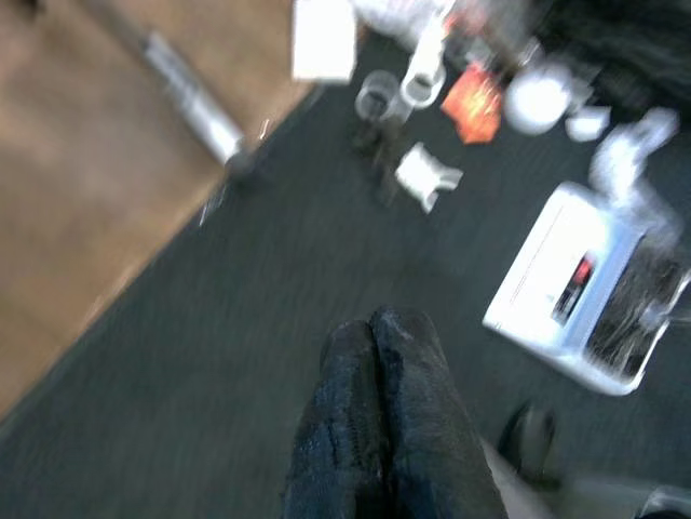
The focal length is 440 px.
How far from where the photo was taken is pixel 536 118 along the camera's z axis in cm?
72.7

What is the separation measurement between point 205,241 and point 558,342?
0.578 metres

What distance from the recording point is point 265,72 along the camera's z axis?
68.9 cm

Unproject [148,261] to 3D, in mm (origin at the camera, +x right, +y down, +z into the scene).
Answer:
(-305, 2, 647)

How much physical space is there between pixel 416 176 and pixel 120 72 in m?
0.483

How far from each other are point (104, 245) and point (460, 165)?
563mm

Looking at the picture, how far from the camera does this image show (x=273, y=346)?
0.658 meters

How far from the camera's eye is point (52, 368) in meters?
0.615

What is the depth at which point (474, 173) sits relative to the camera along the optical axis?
2.328ft

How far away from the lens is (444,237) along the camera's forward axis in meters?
0.697

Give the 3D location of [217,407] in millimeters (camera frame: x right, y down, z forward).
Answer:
(-200, 217, 643)

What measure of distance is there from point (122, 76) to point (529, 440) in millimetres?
852

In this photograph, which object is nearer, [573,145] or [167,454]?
[167,454]

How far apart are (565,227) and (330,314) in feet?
1.344

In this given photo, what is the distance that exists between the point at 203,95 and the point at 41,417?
524 mm

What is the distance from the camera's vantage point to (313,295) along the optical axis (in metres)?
0.669

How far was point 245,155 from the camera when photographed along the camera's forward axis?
667 millimetres

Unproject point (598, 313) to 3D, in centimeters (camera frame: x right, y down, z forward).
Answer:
(37.6, 8.1, 66.8)

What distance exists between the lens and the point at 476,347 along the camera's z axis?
2.283 ft
